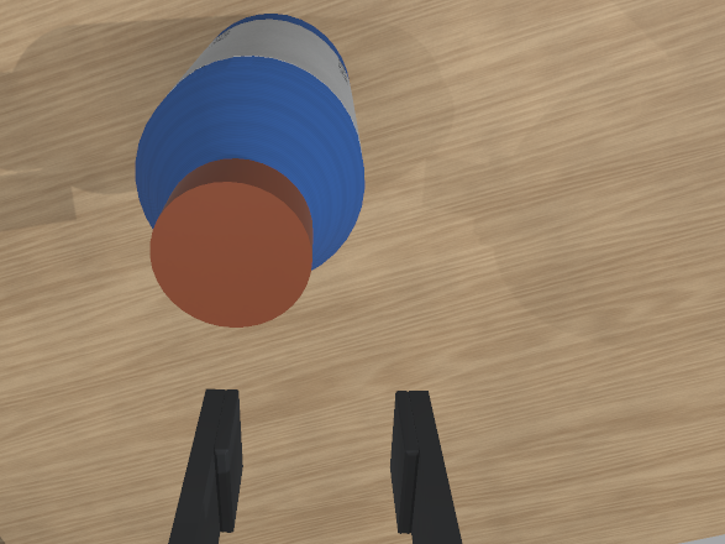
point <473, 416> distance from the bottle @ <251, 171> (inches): 8.4
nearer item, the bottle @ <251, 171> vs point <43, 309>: bottle @ <251, 171>
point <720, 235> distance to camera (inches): 10.9
